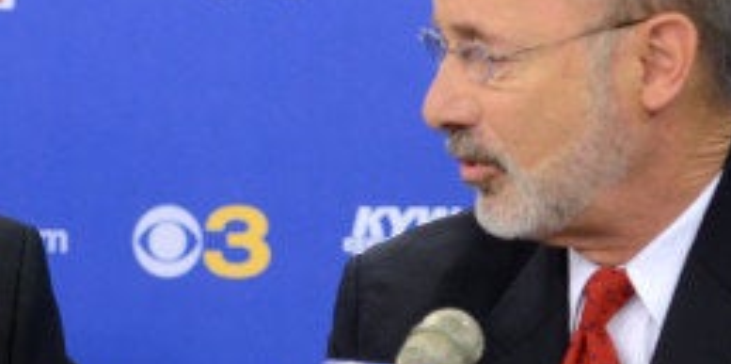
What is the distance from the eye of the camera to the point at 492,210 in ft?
24.3

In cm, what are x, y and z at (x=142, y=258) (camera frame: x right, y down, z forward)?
(-39, 13, 993)

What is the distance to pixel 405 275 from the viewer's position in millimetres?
7701

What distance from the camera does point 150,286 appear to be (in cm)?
994

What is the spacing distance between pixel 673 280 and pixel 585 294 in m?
0.12

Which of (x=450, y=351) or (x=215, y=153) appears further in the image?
(x=215, y=153)

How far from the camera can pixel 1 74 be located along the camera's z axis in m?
9.93

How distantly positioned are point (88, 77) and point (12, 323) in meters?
2.17

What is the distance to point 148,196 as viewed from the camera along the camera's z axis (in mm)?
9931

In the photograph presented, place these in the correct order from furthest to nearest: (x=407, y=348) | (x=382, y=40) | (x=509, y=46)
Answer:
(x=382, y=40)
(x=509, y=46)
(x=407, y=348)

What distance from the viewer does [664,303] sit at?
7357 mm

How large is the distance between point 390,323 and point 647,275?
39cm

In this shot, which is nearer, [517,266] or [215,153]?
[517,266]

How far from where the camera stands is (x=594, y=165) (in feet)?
24.1

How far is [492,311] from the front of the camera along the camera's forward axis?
24.9 feet

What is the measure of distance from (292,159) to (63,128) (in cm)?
41

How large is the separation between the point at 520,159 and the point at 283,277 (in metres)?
2.51

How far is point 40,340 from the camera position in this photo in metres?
7.86

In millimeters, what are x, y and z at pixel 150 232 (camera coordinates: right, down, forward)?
(-373, 88, 9922)

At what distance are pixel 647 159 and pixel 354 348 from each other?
53 centimetres

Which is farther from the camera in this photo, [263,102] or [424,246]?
[263,102]

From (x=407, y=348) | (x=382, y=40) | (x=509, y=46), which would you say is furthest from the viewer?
(x=382, y=40)

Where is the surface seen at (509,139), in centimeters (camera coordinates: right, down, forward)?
(19, -5, 742)
